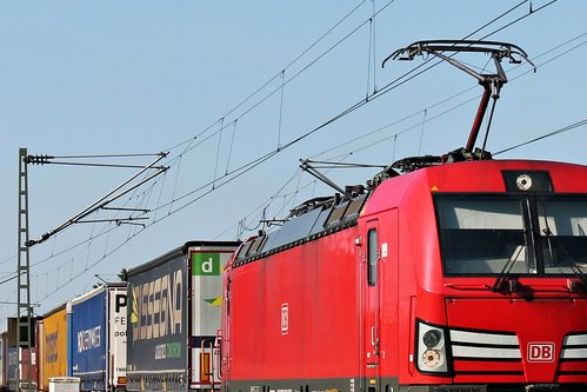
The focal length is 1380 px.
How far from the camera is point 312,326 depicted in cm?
1853

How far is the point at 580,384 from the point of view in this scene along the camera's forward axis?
14062 mm

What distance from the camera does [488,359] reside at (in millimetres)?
13889

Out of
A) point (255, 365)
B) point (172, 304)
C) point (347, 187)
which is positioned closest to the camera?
point (347, 187)

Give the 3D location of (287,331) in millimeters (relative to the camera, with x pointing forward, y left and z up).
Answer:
(19968, 84, -1962)

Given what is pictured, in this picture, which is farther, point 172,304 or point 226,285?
point 172,304

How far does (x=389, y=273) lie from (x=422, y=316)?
1.10m

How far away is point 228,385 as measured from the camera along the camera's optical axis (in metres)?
24.5

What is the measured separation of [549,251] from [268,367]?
7838mm

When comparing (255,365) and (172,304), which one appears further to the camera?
(172,304)

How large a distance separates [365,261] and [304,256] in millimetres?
3319

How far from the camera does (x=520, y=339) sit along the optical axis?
13.9 metres

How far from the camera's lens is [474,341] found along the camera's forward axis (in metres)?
13.9

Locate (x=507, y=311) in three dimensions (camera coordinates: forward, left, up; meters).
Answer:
(13.95, -2.17, -1.17)

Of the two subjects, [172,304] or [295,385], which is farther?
[172,304]

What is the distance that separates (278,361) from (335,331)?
3.49 meters

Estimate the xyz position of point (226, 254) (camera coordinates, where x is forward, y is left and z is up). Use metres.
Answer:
(28.99, 1.41, -1.24)

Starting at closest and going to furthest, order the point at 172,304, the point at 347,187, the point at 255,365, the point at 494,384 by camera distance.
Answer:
the point at 494,384, the point at 347,187, the point at 255,365, the point at 172,304

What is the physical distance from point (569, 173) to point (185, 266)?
49.5 ft

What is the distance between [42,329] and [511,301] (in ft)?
138

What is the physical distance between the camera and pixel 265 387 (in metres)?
21.5

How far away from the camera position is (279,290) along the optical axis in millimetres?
20529

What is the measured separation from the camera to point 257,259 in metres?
22.5
